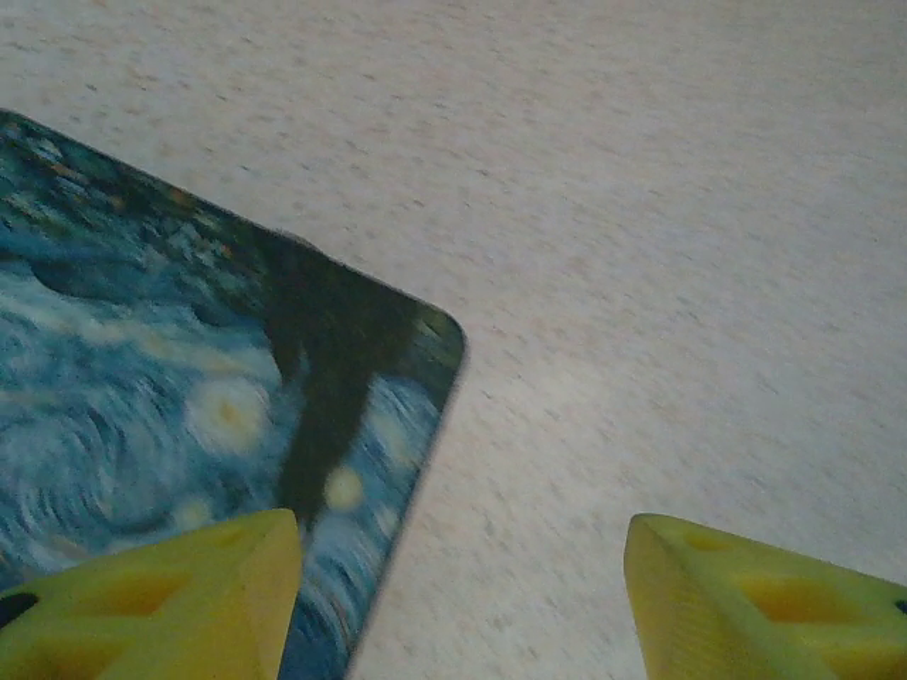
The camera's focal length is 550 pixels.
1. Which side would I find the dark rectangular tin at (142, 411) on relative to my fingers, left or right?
Left, no doubt.
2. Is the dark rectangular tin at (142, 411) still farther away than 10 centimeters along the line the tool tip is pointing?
no
